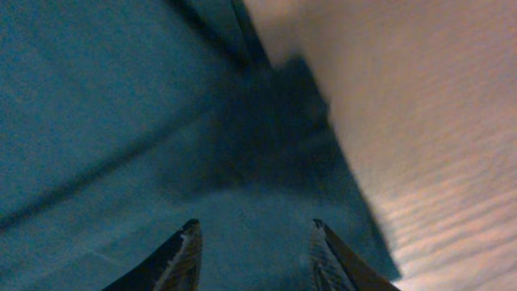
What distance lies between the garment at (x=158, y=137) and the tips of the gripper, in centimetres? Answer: roughly 8.3 cm
